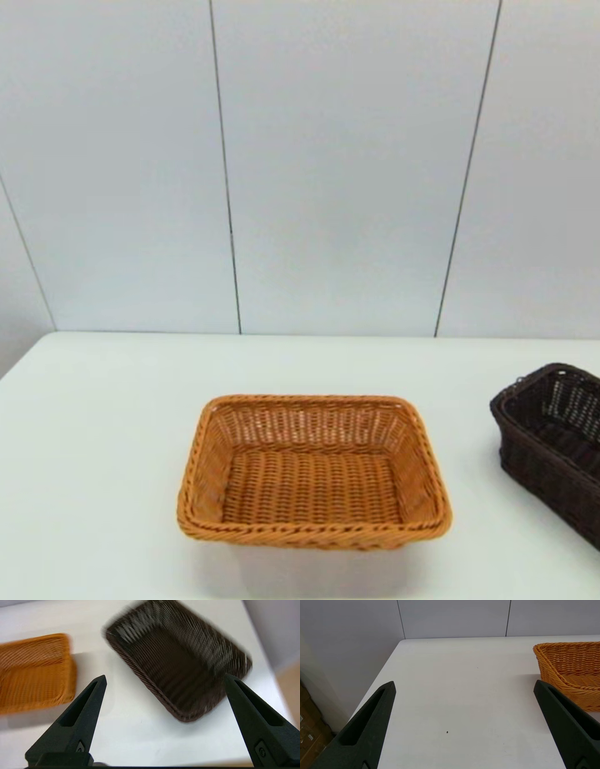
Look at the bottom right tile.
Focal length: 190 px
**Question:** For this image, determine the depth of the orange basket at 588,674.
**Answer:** 18.6 inches.

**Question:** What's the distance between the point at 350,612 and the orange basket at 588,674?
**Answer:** 32.5 inches.

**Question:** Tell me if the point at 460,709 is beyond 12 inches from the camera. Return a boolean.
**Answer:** True

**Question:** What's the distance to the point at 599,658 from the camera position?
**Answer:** 18.0 inches.

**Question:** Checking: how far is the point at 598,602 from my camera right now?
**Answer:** 25.4 inches.

